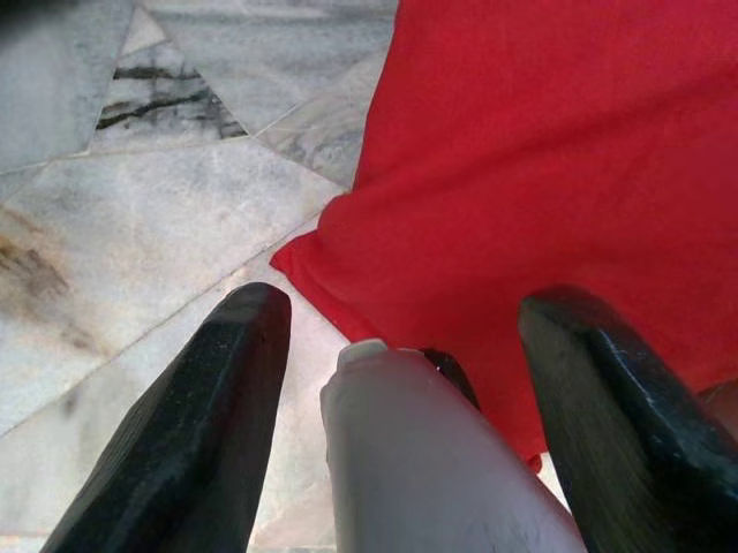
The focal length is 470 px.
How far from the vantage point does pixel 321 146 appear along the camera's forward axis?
23.44 inches

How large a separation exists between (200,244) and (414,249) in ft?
1.010

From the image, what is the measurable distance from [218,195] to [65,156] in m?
0.206

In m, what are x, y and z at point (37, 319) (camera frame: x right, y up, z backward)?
(-0.397, -0.054, -0.556)

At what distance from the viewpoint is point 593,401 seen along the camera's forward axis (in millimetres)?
68

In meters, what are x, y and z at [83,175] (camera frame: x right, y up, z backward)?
(-0.363, 0.124, -0.590)

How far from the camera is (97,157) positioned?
23.40 inches

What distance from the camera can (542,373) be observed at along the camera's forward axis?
0.294ft

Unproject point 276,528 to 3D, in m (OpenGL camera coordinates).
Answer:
(-0.103, -0.274, -0.504)

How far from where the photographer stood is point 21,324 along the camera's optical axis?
0.555m

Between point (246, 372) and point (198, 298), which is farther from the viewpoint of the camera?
point (198, 298)

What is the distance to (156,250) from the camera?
57.2cm

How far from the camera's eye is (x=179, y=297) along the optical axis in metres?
0.561

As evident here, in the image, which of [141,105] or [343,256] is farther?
[141,105]

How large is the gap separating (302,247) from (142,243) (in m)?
0.210

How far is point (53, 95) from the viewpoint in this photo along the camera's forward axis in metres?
0.610

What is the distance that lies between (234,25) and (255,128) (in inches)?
6.12

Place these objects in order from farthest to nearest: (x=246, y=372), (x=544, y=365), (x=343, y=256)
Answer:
(x=343, y=256) → (x=544, y=365) → (x=246, y=372)

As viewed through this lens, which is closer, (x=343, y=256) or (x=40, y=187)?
(x=343, y=256)

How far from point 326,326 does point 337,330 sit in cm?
1.3

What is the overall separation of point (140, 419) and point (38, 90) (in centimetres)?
73.1

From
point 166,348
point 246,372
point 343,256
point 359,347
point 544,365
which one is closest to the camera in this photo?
point 246,372

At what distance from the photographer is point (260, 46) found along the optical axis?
0.624 metres
